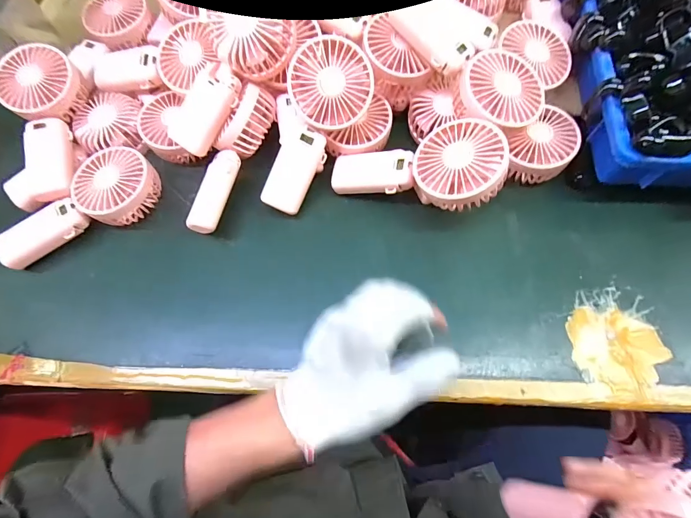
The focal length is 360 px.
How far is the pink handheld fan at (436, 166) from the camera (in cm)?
37.5
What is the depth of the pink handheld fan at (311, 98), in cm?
37.9
